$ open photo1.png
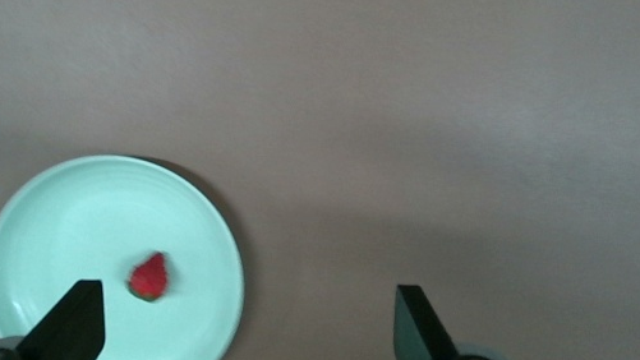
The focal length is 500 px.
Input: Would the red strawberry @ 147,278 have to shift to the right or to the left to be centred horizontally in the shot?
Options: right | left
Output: right
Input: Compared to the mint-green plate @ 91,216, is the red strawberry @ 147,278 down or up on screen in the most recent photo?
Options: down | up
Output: down
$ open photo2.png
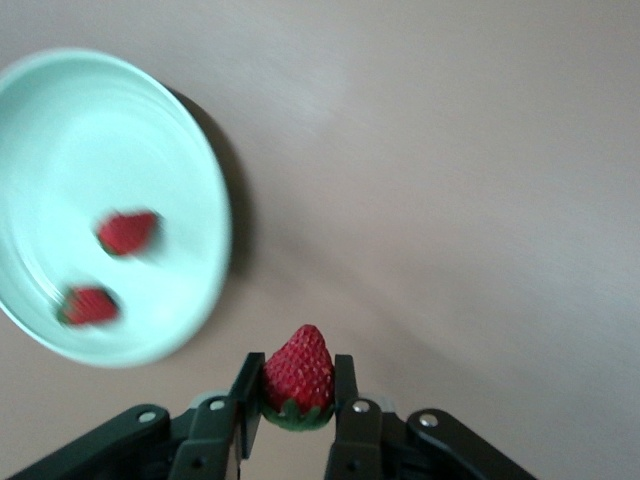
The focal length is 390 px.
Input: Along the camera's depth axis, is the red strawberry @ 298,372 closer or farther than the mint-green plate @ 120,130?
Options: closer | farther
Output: closer
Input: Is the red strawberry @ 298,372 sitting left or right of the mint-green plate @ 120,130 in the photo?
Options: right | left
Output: right
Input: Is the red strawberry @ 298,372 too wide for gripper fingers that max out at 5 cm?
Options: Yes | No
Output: No
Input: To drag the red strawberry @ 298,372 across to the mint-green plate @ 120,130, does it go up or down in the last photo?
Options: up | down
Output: up
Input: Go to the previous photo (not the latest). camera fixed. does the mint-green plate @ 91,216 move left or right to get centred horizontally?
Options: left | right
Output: right
